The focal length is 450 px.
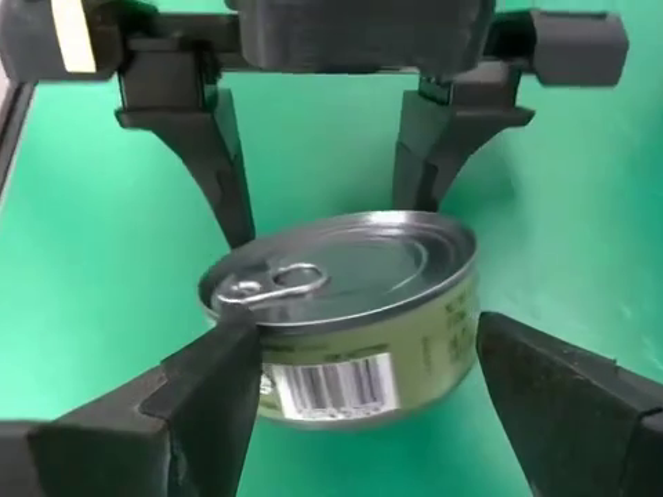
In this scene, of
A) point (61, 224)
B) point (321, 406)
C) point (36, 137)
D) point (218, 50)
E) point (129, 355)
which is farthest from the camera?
point (36, 137)

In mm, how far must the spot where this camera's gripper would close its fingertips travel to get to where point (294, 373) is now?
22

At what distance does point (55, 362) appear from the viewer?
0.19m

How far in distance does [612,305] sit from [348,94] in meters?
0.15

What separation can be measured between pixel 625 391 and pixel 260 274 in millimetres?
89

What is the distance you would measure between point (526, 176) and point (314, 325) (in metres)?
0.14

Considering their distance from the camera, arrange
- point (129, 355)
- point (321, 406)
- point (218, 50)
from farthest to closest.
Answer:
point (129, 355)
point (218, 50)
point (321, 406)

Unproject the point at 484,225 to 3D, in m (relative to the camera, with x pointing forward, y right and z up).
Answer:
(0.188, 0.064, 0.010)

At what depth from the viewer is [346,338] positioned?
9.8 centimetres

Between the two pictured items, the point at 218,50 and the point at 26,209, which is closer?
the point at 218,50

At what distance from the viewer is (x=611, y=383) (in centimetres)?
6.6

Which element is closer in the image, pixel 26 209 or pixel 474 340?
pixel 474 340

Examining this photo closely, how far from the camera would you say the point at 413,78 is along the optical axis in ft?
0.76

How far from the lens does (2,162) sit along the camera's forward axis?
25.5 centimetres

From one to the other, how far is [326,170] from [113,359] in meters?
0.13

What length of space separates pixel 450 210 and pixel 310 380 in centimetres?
11.8

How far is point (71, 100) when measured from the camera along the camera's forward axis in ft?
0.88

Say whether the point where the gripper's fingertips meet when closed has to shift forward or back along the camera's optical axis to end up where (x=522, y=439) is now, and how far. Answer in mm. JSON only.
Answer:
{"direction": "back", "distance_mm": 25}

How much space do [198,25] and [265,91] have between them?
112mm

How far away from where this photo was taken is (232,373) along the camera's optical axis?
83 millimetres

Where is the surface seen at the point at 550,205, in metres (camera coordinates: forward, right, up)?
(0.186, 0.092, 0.018)

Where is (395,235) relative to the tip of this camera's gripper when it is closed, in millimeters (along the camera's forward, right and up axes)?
(24, 9, 23)

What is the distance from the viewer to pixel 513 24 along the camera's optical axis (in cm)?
12.8

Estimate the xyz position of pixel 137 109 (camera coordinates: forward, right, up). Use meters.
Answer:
(0.133, -0.058, 0.042)

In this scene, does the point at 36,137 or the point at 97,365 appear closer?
the point at 97,365

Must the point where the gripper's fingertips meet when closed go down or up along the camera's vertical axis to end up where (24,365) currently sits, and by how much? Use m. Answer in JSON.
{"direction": "down", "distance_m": 0.033}

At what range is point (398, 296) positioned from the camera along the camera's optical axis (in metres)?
0.10
